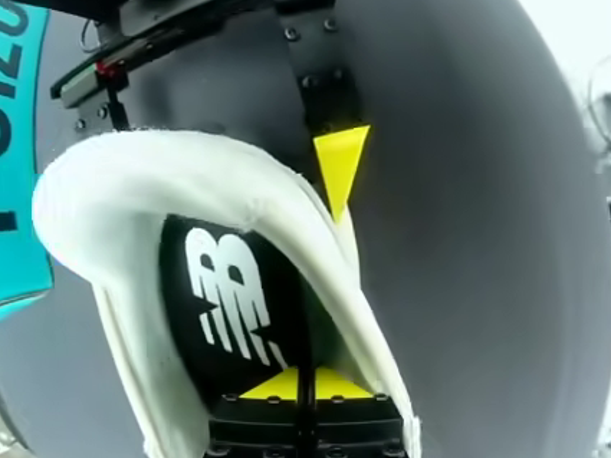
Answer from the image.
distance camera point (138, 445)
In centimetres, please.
Approx. 17.1cm

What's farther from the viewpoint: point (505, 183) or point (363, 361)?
Point (505, 183)

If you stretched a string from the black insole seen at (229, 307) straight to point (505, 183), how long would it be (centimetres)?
Approx. 14.9cm

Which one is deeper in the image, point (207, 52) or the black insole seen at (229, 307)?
Point (207, 52)

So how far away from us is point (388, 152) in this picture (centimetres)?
Approx. 14.4cm

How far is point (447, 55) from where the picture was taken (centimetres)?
Approx. 13.8cm

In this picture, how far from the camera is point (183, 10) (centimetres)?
Approx. 7.7cm

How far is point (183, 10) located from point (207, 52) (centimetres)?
Approx. 8.5cm

